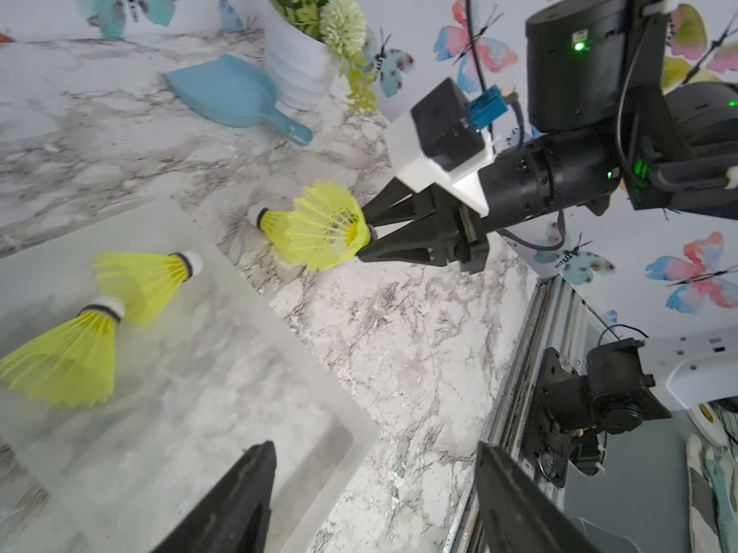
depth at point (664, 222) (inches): 20.9
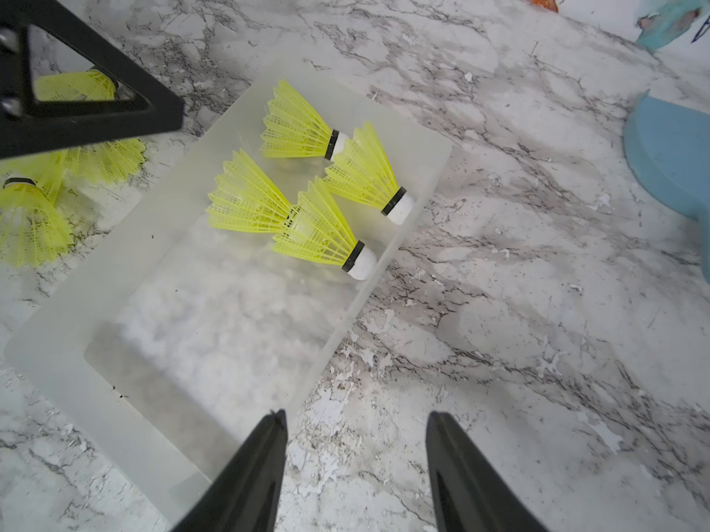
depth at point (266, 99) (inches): 10.1
